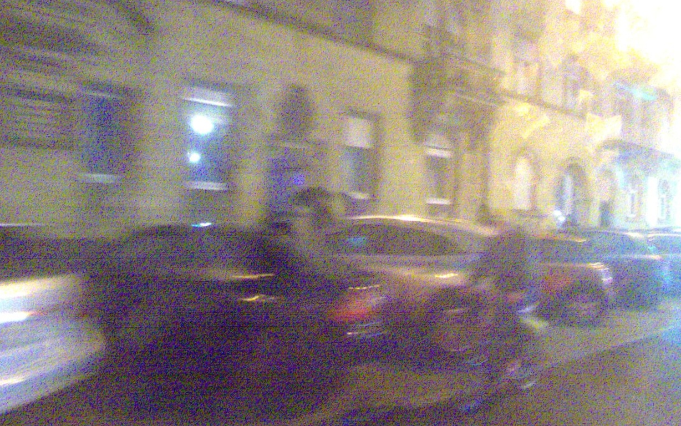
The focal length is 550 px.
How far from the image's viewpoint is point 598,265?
9521 millimetres

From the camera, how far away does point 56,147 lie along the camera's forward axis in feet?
29.8

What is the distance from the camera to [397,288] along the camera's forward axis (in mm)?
6745

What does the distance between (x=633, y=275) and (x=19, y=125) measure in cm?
1139

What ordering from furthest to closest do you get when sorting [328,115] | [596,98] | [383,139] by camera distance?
[596,98] > [383,139] > [328,115]

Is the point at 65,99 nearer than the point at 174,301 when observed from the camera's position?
No

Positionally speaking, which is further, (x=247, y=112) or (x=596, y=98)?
(x=596, y=98)

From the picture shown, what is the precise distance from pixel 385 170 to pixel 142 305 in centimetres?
1002

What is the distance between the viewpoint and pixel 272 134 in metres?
12.1

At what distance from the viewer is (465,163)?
1666cm

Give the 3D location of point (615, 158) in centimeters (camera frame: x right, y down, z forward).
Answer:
(1133, -212, 2344)

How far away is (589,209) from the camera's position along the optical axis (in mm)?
22356

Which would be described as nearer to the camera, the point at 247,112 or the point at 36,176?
the point at 36,176

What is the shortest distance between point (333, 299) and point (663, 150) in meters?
24.2

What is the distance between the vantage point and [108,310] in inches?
197

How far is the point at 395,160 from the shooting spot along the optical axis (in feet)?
47.9

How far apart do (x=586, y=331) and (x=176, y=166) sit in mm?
7603

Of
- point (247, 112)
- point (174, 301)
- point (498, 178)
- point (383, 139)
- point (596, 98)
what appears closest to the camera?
point (174, 301)

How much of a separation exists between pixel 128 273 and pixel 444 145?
13.3 m

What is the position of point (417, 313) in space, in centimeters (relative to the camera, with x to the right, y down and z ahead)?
(92, 117, 663)

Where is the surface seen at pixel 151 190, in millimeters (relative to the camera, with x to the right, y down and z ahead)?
(-3549, -406, 10175)

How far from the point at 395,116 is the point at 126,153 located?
283 inches

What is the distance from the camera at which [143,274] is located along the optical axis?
507cm
